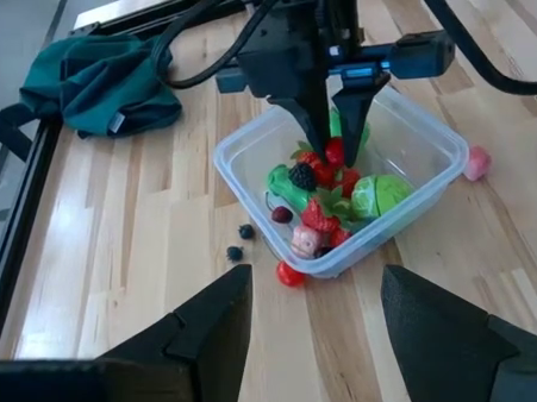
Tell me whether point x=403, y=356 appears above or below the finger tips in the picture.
Below.
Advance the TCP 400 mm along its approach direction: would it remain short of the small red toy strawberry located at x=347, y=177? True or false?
False.
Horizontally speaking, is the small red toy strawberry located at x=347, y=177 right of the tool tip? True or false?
True.
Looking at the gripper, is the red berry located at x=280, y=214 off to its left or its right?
left
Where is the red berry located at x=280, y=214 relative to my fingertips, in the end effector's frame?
Left 20 mm, down 65 mm, forward 245 mm.
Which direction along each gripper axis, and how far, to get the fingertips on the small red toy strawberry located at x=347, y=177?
Right 41 mm, down 30 mm, forward 245 mm.
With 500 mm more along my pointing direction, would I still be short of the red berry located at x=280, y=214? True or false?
False.
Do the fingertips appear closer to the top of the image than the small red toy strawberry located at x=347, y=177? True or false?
False.
